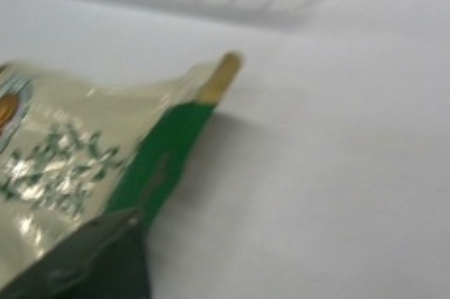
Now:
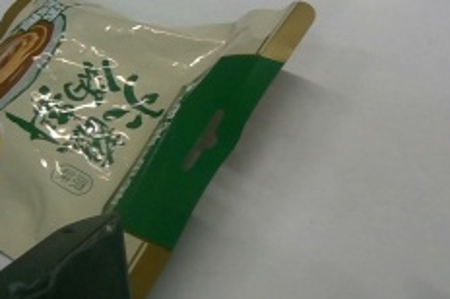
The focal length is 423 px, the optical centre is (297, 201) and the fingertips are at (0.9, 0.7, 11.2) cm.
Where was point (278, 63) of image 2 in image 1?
[210, 105]
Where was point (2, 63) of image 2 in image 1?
out of view
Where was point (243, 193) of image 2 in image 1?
[197, 226]
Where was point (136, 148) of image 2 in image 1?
[101, 198]
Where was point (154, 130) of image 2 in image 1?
[115, 179]
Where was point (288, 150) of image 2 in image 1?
[235, 183]
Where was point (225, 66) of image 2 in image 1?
[171, 115]
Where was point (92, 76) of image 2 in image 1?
[57, 139]
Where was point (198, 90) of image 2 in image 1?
[149, 138]
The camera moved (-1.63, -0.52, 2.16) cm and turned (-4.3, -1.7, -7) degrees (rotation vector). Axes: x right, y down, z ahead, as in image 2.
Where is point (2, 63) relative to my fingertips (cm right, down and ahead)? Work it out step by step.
Same point in image 1: out of view, so can't triangulate
Depth ≈ 18.5 cm
Right of the camera = (x - centre x) × depth / focal length = (2 - 297) × 18.5 / 423 = -12.9 cm
Down from the camera = (y - centre y) × depth / focal length = (63 - 201) × 18.5 / 423 = -6.0 cm
From the fingertips = (right, down, depth) - fingertips = (-12.9, -6.0, 18.5) - (0.9, 0.7, 11.2) = (-13.8, -6.7, 7.3) cm
Is that point where the fingertips would close? no
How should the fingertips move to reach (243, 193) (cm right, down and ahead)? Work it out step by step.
Same point in image 1: (197, 226)
Lens distortion: small
Corrected for the turn = (197, 226) rotated by (4.3, 1.7, 7) degrees = (210, 183)
Shift in x = 210 - 243 = -33 px
Pixels from centre = 210 - 297 = -87 px
Depth = (focal length × move right - pixels from centre × move ahead) / shift = (423 × (-1.63) - (-87) × 2.16) / (-33) = (-689.49 - (-187.92)) / (-33) = -501.57 / (-33) = 15.2 cm
Right of the camera = (x - centre x) × depth / focal length = (243 - 297) × 15.2 / 423 = -1.9 cm
Down from the camera = (y - centre y) × depth / focal length = (193 - 201) × 15.2 / 423 = -0.3 cm
From the fingertips = (right, down, depth) - fingertips = (-1.9, -0.3, 15.2) - (0.9, 0.7, 11.2) = (-2.8, -1.0, 4.0) cm
Is that point where the fingertips would close? no
